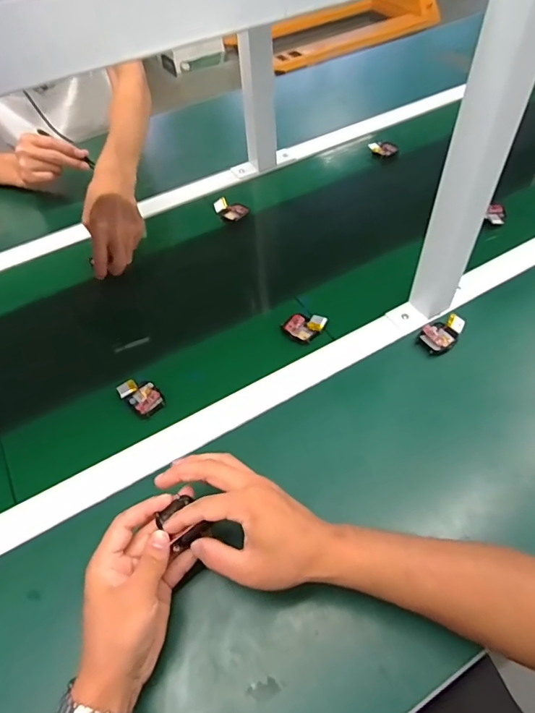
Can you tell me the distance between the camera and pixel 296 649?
39.1 centimetres

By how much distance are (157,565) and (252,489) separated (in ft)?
0.325

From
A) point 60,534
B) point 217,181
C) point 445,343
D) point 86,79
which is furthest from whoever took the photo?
point 86,79

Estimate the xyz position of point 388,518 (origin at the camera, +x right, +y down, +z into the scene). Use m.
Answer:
(0.122, 0.163, 0.462)

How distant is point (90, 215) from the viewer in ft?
2.086

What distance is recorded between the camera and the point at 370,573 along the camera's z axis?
1.179ft

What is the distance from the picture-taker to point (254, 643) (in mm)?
396

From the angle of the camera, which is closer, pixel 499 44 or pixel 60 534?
pixel 499 44

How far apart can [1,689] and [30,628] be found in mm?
46

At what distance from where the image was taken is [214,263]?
0.886 metres

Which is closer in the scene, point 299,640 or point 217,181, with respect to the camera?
point 299,640

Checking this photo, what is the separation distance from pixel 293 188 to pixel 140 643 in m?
0.789

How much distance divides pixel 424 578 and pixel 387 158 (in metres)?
0.722

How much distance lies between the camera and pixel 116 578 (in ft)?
1.187

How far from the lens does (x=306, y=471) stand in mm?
495

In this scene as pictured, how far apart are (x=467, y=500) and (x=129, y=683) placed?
340 millimetres

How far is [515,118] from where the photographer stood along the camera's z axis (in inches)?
16.21

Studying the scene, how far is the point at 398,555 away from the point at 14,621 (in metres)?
0.348

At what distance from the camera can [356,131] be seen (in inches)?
34.12

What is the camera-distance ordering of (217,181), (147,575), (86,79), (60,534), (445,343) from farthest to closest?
(86,79) → (217,181) → (445,343) → (60,534) → (147,575)

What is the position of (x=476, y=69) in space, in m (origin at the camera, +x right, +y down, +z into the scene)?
(0.178, -0.246, 0.394)

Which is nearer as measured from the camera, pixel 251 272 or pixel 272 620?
pixel 272 620

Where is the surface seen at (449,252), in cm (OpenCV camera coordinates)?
(20.6, -11.8, 52.2)
